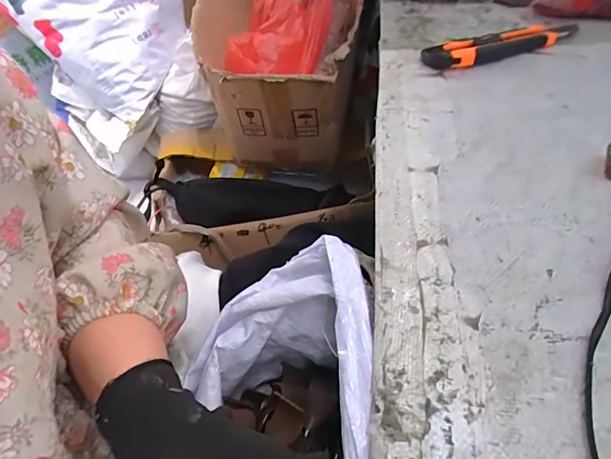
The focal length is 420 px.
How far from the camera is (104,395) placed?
219 millimetres

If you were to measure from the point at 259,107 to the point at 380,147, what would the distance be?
0.356m

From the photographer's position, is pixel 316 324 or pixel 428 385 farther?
pixel 316 324

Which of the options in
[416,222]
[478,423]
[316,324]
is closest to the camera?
[478,423]

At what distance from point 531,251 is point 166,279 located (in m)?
0.259

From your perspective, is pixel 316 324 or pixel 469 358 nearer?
pixel 469 358

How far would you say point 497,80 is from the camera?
42.6 centimetres

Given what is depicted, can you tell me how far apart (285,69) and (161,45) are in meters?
0.385

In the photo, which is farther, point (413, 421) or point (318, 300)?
point (318, 300)

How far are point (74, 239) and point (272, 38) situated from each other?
1.783 feet

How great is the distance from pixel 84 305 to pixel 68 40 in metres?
0.749

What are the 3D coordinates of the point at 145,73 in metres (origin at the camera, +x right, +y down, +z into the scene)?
(-0.324, -0.314, 0.851)

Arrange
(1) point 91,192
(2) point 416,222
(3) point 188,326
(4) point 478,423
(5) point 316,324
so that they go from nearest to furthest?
1. (4) point 478,423
2. (1) point 91,192
3. (2) point 416,222
4. (5) point 316,324
5. (3) point 188,326

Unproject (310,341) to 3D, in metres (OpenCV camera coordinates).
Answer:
(0.004, 0.096, 0.363)

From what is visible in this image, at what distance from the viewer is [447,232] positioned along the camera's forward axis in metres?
0.316

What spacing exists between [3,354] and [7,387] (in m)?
0.014

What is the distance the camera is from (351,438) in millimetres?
246

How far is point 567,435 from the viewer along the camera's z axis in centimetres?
23.2

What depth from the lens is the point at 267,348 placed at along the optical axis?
0.380 meters

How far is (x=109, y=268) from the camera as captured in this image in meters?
0.264

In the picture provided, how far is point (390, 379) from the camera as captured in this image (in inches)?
9.98

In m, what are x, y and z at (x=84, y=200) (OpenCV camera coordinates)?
(-0.148, -0.020, 0.283)

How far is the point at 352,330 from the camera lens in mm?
283
